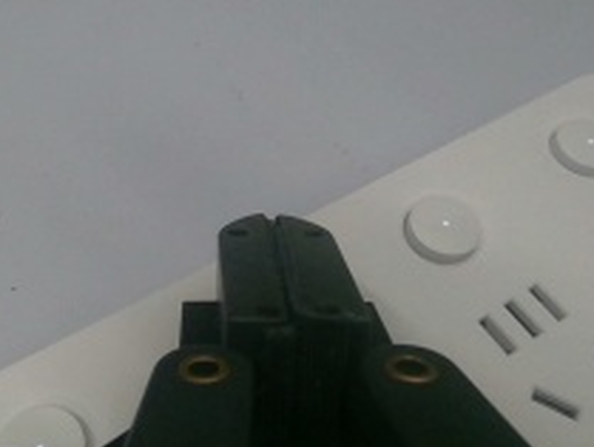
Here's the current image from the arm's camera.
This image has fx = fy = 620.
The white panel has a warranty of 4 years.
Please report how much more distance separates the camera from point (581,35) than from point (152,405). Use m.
About 0.159m.
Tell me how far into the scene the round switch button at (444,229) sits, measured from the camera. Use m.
About 0.129m.
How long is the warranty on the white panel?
4 years
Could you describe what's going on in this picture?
A dark robotic gripper reaches in from the bottom of the view, over a white panel with round raised pieces and narrow slots. The panel lies diagonally across a plain greyish surface.
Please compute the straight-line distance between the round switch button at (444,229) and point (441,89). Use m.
About 0.086m.
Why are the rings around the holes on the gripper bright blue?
They're not blue; they're brass-coloured.
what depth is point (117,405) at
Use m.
About 0.101m.
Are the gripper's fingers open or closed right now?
The fingers are closed together.
